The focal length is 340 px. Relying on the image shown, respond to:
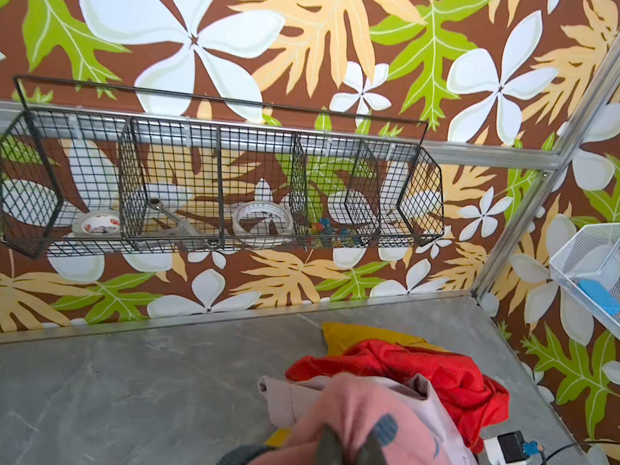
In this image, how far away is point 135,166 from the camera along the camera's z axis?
0.555 m

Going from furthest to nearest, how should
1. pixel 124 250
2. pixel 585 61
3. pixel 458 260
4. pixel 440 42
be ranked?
pixel 458 260 → pixel 585 61 → pixel 440 42 → pixel 124 250

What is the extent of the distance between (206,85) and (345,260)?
43.5 cm

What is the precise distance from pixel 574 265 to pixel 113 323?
2.997ft

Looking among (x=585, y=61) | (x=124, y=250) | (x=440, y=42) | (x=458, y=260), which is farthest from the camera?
(x=458, y=260)

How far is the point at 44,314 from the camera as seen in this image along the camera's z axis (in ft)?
2.286

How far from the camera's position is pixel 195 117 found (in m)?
0.531

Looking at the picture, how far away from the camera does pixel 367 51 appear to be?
20.37 inches

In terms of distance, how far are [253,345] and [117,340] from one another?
0.830ft

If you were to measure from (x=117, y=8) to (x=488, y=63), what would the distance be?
0.540 meters

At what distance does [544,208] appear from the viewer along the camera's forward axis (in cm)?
75.9

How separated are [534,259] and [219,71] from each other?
2.552 feet

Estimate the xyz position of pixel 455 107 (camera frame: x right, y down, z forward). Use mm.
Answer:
(263, -209, 599)

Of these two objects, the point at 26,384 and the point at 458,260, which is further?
the point at 458,260

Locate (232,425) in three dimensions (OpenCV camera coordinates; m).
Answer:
(-0.129, 0.310, 0.591)

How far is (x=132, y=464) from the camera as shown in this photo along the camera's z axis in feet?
1.759

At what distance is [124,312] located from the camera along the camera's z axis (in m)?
0.734

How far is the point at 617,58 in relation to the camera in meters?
0.584

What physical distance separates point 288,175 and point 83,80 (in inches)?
11.72

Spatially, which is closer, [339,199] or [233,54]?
[233,54]

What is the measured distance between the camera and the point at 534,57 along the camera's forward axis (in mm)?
571

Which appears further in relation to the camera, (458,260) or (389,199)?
(458,260)

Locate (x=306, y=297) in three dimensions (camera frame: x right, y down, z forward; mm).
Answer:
(-3, 147, 825)
